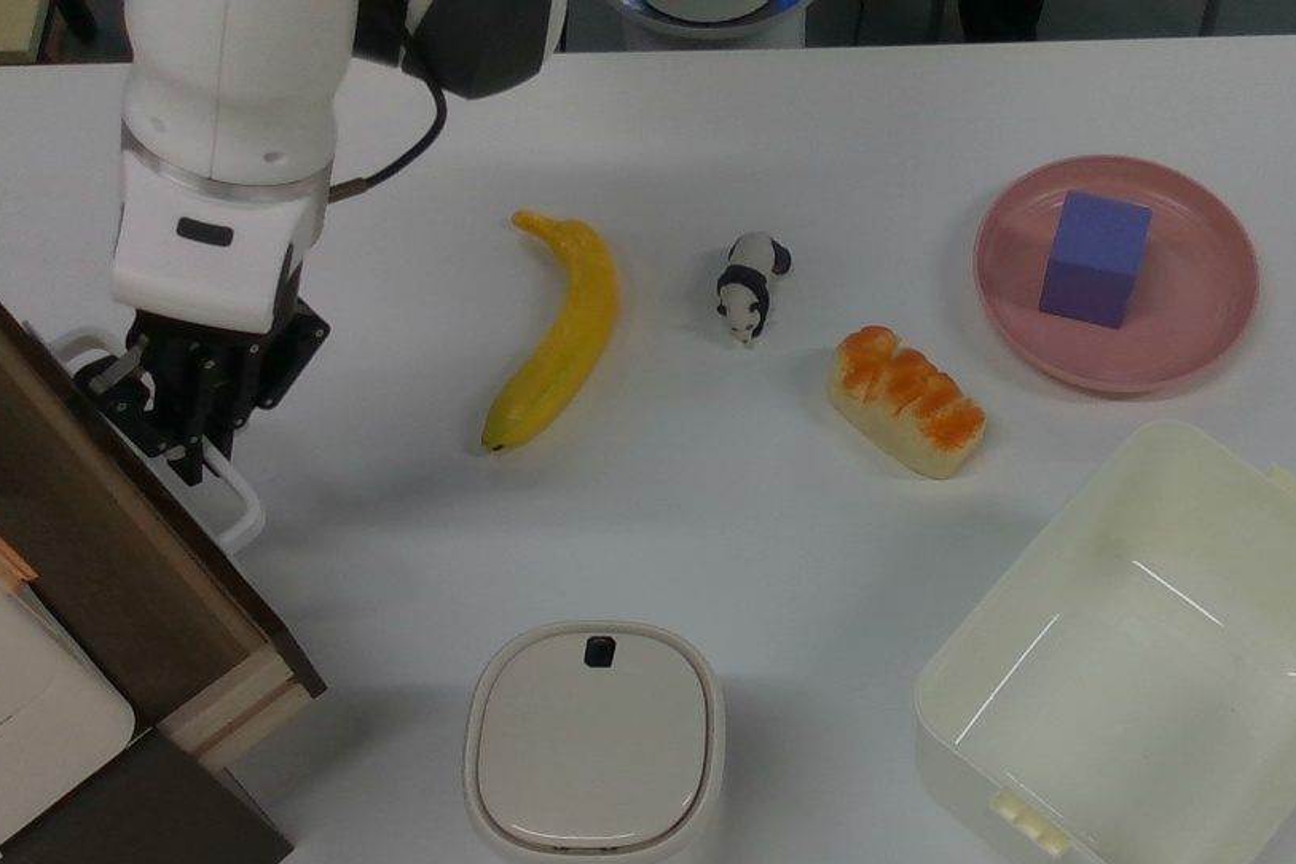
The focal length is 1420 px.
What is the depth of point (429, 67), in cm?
65.4
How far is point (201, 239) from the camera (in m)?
0.592
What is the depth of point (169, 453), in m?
0.753
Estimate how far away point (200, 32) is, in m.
0.541
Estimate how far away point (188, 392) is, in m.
0.709
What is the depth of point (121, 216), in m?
0.585
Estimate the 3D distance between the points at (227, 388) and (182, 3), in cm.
24.4
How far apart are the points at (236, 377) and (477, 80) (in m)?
0.202
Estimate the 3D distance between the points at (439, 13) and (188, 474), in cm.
29.4
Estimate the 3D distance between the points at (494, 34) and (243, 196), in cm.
13.2
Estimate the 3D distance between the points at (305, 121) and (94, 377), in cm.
18.2
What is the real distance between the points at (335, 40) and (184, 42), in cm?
5.7
